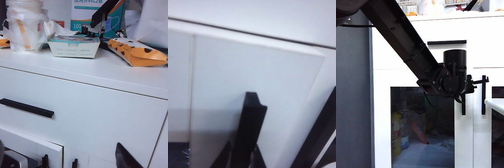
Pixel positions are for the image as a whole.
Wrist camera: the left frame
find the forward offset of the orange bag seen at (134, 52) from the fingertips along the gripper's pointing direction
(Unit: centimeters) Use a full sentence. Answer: The forward offset of the orange bag seen at (134, 52) from the gripper's fingertips along the gripper's pointing direction is 25.4cm.
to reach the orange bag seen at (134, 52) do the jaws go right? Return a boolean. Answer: True
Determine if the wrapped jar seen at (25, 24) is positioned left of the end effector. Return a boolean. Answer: True
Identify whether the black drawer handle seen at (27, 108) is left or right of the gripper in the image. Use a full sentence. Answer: With respect to the fingers, the black drawer handle seen at (27, 108) is located on the left.
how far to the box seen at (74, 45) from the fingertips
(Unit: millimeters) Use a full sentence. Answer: Measured at the fingertips, my distance to the box seen at (74, 45) is 306mm.
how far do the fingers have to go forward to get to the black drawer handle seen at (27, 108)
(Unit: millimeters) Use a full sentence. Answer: In the pointing direction, the distance still to close between the jaws and the black drawer handle seen at (27, 108) is 232mm.
